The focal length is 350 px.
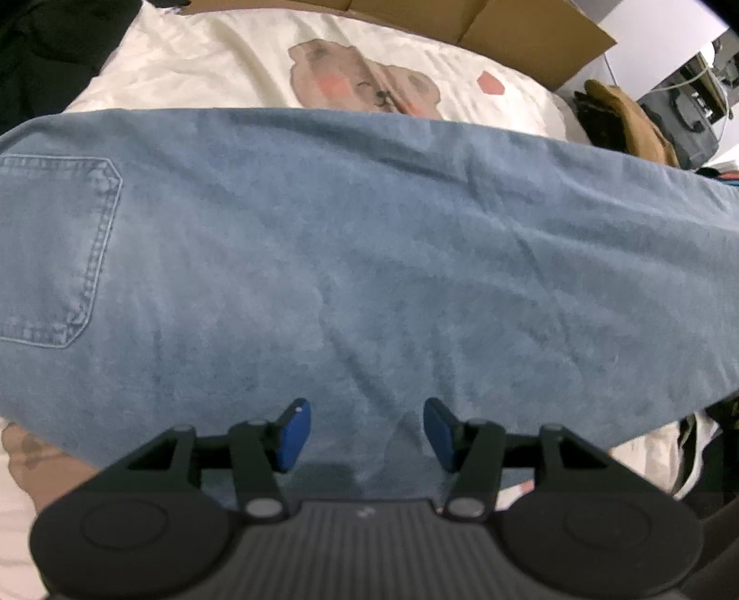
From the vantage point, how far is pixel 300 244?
266mm

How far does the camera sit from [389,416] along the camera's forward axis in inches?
9.63

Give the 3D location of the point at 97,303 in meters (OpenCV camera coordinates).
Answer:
(-0.208, -0.001, 0.203)

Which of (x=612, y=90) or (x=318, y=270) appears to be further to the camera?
(x=612, y=90)

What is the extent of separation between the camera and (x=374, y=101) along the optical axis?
14.56 inches

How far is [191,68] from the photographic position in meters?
0.300

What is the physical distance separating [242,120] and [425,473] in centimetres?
33.4

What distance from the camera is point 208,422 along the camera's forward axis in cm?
21.4

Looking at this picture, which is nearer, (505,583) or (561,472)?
(505,583)

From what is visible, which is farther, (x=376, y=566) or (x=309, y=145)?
(x=309, y=145)

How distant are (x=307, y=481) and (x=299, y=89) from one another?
0.396 meters

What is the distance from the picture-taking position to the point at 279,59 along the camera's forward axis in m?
0.344

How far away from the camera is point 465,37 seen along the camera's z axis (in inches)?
21.14

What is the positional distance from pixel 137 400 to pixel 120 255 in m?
0.114

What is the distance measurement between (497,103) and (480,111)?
6.3 cm

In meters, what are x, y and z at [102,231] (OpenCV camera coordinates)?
(-0.221, -0.062, 0.218)

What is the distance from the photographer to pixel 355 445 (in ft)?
0.777

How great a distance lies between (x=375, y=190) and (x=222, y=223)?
13.2cm

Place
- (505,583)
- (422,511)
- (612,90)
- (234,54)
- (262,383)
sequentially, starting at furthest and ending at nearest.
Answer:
1. (612,90)
2. (234,54)
3. (262,383)
4. (422,511)
5. (505,583)

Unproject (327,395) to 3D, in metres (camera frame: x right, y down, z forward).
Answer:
(-0.030, 0.069, 0.242)

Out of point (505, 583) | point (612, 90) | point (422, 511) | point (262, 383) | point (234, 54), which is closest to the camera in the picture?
point (505, 583)

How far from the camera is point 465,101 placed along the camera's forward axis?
0.428 metres

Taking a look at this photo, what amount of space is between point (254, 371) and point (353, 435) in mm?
86
